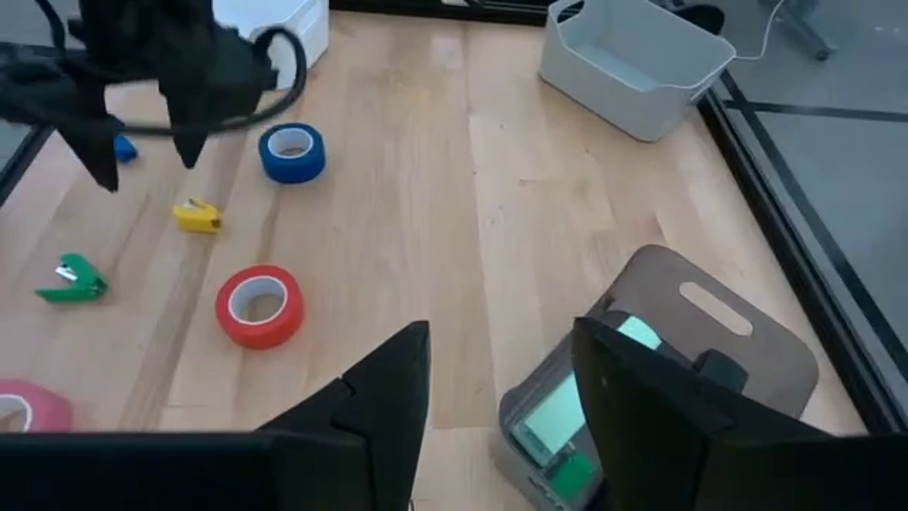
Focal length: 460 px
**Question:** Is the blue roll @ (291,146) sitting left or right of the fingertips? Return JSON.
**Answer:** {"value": "left"}

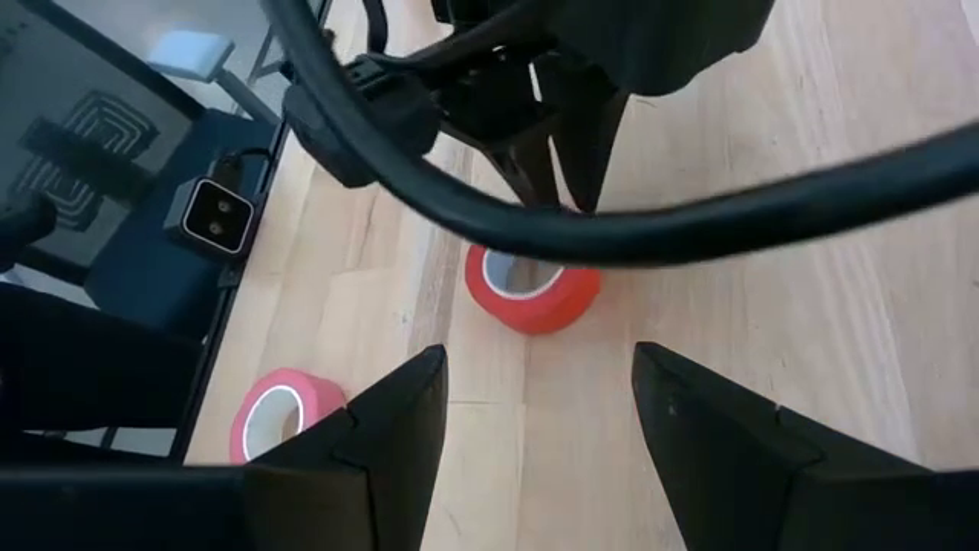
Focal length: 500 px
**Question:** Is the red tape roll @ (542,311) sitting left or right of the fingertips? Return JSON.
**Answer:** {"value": "right"}

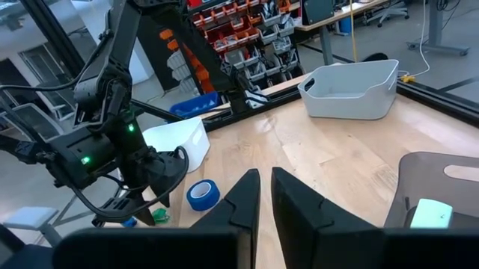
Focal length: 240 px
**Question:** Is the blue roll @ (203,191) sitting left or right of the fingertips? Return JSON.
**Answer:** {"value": "left"}

